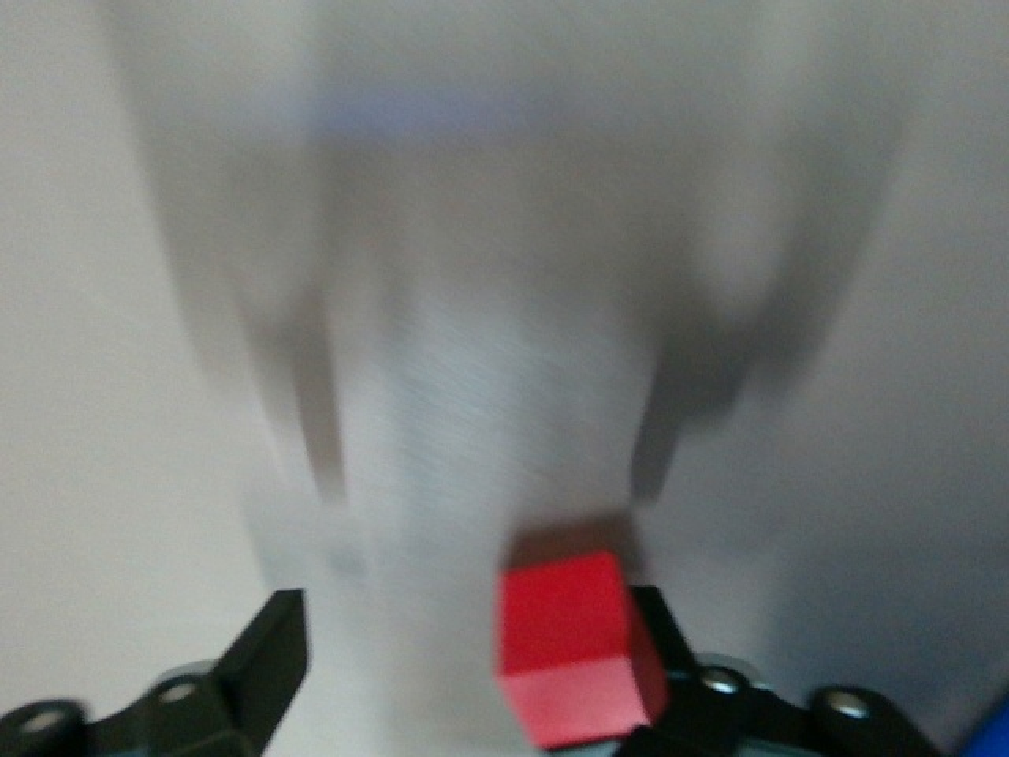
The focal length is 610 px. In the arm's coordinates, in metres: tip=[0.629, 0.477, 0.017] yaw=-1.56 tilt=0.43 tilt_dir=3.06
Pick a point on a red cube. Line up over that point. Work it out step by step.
Red cube: pixel (571, 650)
Where the gripper would land: (475, 528)
Gap right in the image ≈ 0.028 m
Gap up in the image ≈ -0.008 m
Image right, in the arm's axes = (cos(yaw), sin(yaw)) = (cos(-1.56), sin(-1.56)) = (0.011, -1.000)
Image up, in the arm's axes = (-sin(yaw), cos(yaw)) = (1.000, 0.011)
Move = gap right × image right + gap up × image up = 0.028 × (0.011, -1.000) + (-0.008) × (1.000, 0.011) = (-0.008, -0.028) m
Goal = tip + move = (0.629, 0.477) + (-0.008, -0.028) = (0.621, 0.449) m
Distance to move = √((-0.008)² + (-0.028)²) = 0.029 m
Lined up before the move (within 0.02 m)? 0.029 ≥ 0.02, so no
